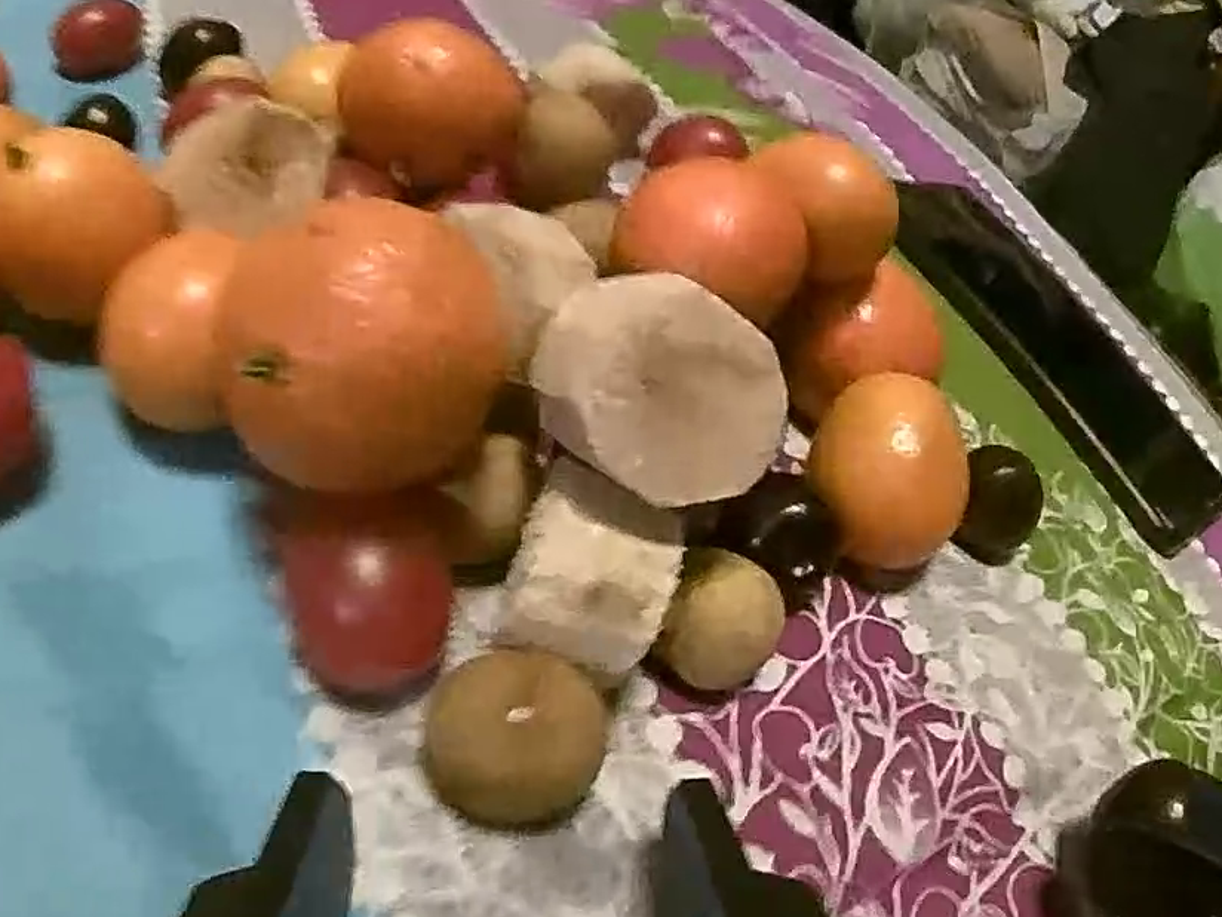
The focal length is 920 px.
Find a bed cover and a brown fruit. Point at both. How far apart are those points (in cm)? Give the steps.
Bed cover: at (106, 652), depth ≈ 12.7 cm
Brown fruit: at (515, 736), depth ≈ 12.0 cm
Offset across the image ≈ 6.2 cm
Depth offset = 12.7 - 12.0 = 0.7 cm
Straight-line distance = sqrt(offset across the image^2 + depth offset^2) = sqrt(6.2^2 + 0.7^2) = 6.2 cm
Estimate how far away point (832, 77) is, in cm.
35.2
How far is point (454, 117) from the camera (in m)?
0.18
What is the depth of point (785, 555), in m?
0.16
